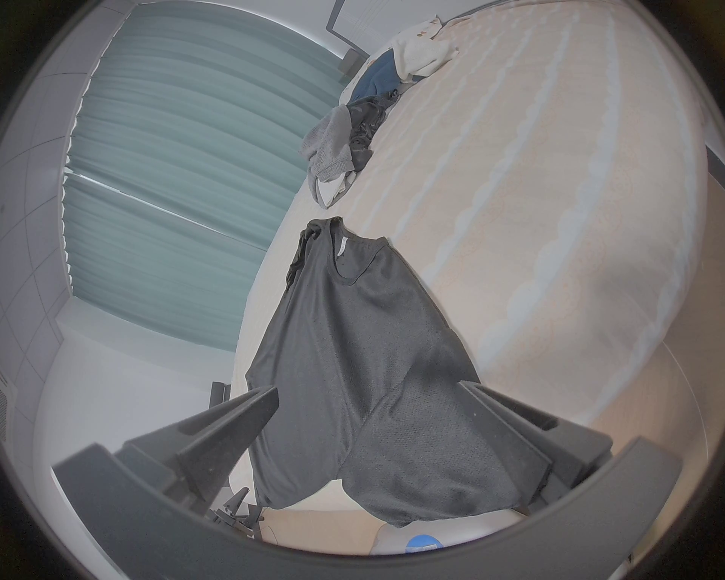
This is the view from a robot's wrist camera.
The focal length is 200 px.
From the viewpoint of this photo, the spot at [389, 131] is 333 mm away.
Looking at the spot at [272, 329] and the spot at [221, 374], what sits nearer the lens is the spot at [272, 329].
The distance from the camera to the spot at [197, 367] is 1853 mm.
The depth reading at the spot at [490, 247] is 123 mm.
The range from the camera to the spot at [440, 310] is 143 mm.
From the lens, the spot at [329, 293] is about 291 mm away.
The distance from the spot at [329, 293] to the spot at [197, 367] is 2675 mm.
